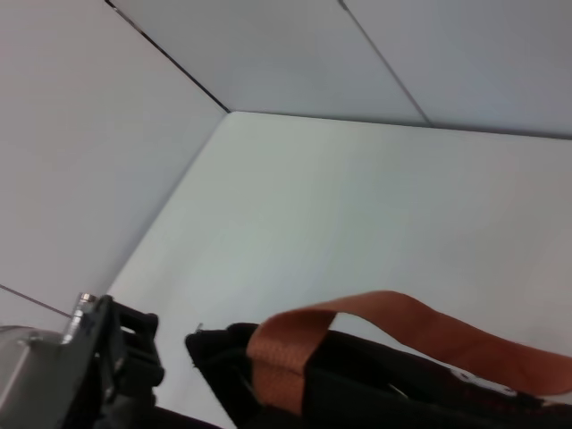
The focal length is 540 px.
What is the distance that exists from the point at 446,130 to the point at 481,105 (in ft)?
0.197

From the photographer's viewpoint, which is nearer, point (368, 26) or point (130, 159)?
point (368, 26)

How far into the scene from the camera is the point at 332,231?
0.596m

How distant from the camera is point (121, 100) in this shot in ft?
2.752

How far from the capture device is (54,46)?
0.766 m

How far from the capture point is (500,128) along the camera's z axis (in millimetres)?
528

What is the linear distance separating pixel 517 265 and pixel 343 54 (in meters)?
0.285

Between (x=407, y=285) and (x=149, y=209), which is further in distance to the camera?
(x=149, y=209)

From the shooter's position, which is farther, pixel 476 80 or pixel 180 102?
pixel 180 102

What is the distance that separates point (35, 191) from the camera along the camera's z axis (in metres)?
0.791

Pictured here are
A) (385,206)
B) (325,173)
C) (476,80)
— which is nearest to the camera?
(476,80)

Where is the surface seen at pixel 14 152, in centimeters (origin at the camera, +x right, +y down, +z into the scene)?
(-38.7, -8.9, 76.3)

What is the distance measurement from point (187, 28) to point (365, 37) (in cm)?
30.5

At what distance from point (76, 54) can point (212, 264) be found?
0.370 metres

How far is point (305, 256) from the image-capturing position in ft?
1.972

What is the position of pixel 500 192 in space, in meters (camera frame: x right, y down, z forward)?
(0.186, -0.021, 0.489)

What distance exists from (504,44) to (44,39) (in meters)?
0.615

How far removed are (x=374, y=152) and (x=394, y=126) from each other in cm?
3.8

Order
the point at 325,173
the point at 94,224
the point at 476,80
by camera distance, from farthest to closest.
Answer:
the point at 94,224, the point at 325,173, the point at 476,80

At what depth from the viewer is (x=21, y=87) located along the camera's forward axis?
0.752 meters

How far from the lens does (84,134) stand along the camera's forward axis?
0.816m

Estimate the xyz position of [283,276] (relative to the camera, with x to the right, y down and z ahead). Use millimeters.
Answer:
(-9, 68, 606)

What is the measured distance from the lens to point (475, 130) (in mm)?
555
